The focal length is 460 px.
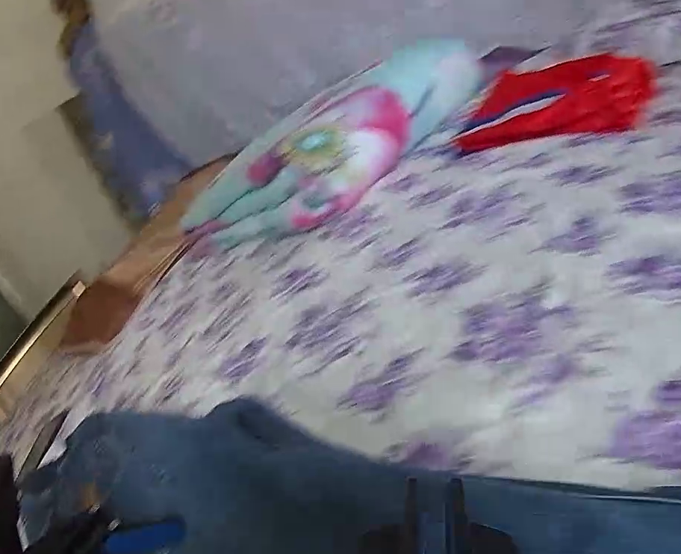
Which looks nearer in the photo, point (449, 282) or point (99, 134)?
point (449, 282)

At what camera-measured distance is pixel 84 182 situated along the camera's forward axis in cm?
165.5

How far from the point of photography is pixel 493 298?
0.873 feet

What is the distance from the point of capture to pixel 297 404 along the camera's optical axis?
29.2 centimetres

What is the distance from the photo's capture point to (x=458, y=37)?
695mm

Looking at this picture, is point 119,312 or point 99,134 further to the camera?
point 99,134

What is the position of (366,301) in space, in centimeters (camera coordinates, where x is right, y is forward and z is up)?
(2.0, 35.4, -1.9)

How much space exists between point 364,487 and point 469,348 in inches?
3.98

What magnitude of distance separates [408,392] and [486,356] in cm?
4.7

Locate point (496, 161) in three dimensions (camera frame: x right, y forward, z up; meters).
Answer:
(0.154, 0.446, 0.124)

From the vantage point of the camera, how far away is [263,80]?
0.95m

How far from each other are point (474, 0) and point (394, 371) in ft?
2.14

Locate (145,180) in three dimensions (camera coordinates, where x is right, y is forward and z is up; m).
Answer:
(-0.724, 1.580, 0.381)

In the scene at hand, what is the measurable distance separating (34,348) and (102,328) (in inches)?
37.79

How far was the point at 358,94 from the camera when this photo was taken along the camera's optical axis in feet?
1.92

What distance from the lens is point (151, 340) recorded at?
1.925 feet

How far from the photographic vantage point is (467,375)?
0.737 feet

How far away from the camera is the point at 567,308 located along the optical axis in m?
0.22

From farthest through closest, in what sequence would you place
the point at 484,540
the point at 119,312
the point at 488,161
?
the point at 119,312, the point at 488,161, the point at 484,540

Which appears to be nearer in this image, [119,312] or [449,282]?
[449,282]

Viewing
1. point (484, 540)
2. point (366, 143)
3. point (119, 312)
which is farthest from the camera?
point (119, 312)

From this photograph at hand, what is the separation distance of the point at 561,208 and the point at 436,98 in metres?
0.37

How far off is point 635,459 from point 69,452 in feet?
1.41
